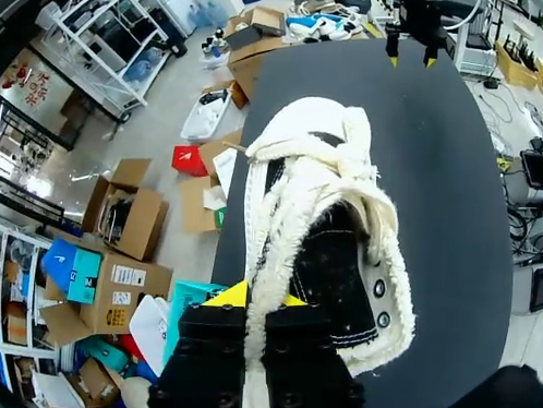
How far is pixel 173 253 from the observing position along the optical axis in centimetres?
147.5

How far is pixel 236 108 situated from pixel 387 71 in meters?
1.274

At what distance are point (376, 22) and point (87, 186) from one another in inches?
149.31

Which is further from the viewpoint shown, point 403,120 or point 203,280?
point 203,280

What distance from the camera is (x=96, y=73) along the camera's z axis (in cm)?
192.9

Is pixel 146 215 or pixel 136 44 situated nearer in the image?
pixel 146 215

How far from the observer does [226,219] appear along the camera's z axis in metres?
0.543

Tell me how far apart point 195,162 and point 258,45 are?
0.856 meters

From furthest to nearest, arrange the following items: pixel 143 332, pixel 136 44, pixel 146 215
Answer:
1. pixel 136 44
2. pixel 146 215
3. pixel 143 332

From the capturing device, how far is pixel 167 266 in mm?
1451

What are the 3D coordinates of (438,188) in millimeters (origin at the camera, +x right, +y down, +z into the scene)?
(355, -31, 394)

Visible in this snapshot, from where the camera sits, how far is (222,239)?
52.7 centimetres

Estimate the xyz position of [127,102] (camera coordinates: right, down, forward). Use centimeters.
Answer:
(-196.4, -140.6, 249.1)

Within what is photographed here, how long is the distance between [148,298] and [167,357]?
0.959m

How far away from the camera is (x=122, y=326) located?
1010 mm

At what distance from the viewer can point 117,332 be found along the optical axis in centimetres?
96.3

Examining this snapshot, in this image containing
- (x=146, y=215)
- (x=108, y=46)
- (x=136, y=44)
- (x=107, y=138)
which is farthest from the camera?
(x=107, y=138)

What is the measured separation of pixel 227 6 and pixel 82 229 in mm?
3393

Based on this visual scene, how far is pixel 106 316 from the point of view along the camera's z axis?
0.913m

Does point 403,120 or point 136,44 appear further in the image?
point 136,44

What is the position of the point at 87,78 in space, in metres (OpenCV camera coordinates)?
(-2.325, -1.622, 1.912)

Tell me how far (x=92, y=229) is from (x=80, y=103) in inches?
135.09

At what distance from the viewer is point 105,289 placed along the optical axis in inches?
36.81
